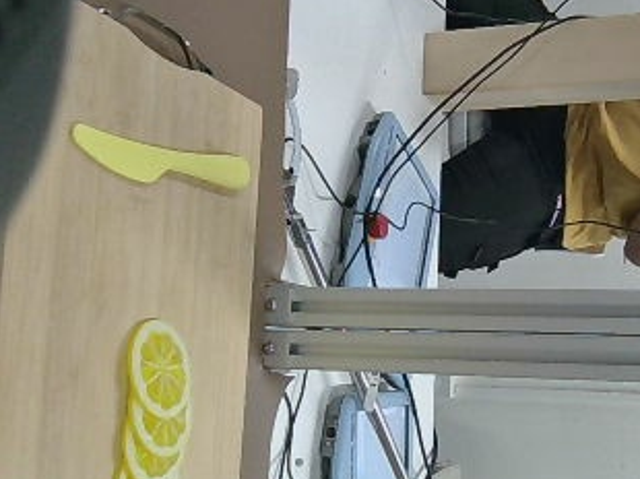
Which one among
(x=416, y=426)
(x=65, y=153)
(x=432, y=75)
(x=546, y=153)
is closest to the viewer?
(x=65, y=153)

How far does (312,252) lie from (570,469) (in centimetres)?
175.2

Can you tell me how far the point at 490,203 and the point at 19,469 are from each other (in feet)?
3.953

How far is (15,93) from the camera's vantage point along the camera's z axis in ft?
0.261

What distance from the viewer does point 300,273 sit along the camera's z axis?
1022 mm

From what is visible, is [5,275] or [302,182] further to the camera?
[302,182]

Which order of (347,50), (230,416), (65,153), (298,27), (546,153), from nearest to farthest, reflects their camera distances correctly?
1. (65,153)
2. (230,416)
3. (298,27)
4. (347,50)
5. (546,153)

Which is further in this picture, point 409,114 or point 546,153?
point 546,153

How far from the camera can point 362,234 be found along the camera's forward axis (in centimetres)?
108.9

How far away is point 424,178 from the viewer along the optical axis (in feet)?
4.227

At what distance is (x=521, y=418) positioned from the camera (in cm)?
256.0

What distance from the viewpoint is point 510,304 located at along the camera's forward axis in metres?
0.650

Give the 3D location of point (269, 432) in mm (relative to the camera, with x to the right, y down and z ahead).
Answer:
(-38, 148, 737)

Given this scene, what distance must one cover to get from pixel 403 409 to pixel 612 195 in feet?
2.291

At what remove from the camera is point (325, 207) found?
1072 mm

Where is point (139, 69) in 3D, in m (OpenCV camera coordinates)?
(-0.105, -0.100, 0.579)

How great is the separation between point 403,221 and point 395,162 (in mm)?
76

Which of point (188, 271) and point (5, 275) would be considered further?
point (188, 271)

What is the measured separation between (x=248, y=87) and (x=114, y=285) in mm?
230

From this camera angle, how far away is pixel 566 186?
167.9 cm

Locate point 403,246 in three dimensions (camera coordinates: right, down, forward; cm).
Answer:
(10.6, 0.9, 120.8)

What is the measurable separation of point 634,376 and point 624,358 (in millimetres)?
14

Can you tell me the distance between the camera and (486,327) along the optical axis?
0.656 metres
